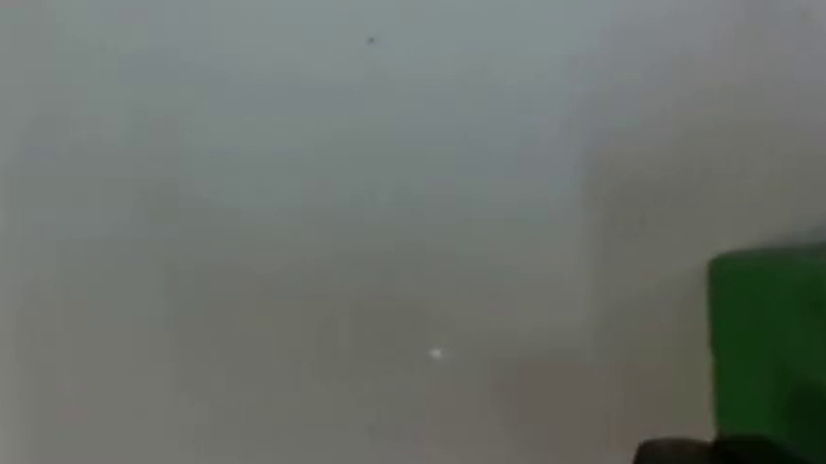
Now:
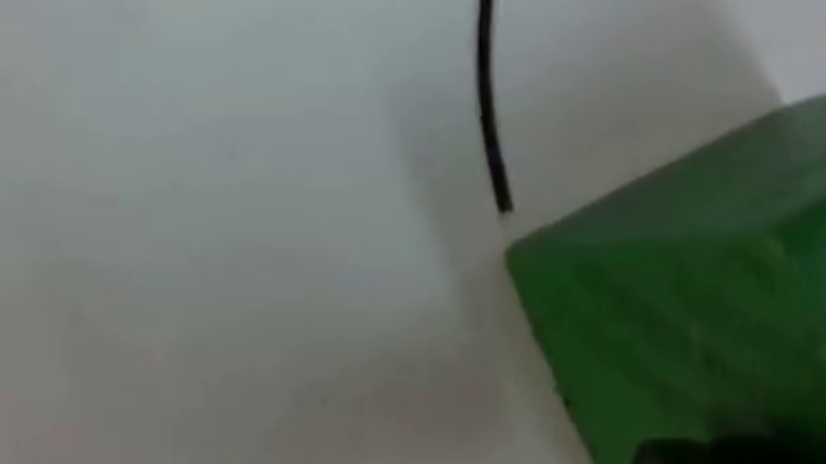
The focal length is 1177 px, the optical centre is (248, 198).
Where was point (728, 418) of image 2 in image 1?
moved
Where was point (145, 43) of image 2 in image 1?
out of view
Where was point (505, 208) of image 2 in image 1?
out of view
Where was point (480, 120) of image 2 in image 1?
out of view
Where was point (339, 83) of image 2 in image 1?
out of view
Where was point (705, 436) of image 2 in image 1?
on the gripper
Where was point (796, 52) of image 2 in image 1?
out of view
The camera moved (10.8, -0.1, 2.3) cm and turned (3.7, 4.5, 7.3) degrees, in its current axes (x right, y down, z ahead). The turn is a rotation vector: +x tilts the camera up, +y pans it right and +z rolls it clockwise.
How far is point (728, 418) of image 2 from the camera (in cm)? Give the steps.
Same point in image 1: it moved, so can't triangulate
Depth by eye ≈ 12.0 cm
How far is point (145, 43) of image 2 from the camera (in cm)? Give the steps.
Same point in image 1: out of view, so can't triangulate
Depth by eye ≈ 15.0 cm
